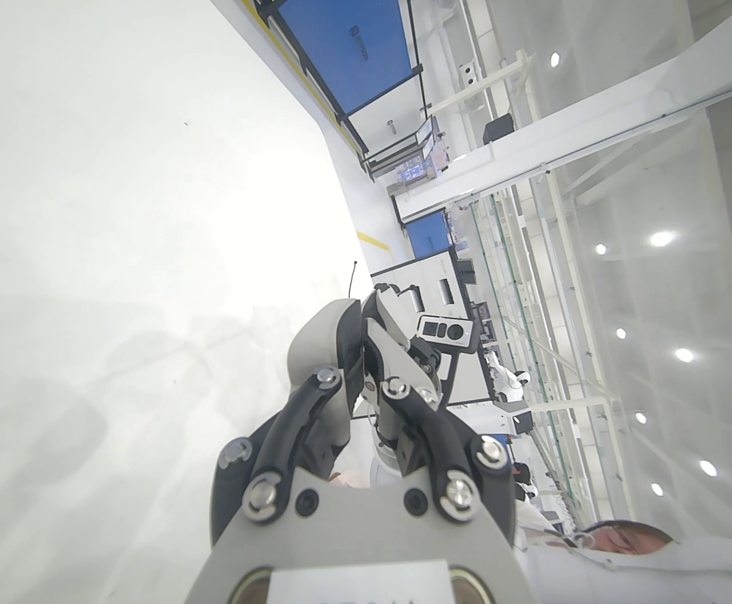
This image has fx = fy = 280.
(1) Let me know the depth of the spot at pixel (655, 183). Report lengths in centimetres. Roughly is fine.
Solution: 251 cm
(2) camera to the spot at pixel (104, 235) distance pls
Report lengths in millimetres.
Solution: 157 mm
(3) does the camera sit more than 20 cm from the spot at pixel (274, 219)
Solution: yep
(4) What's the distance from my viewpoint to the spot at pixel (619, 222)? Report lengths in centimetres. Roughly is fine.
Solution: 303 cm
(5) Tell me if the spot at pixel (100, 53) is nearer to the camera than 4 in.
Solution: nope
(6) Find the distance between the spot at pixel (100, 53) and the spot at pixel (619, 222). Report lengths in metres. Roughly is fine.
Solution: 4.45 m
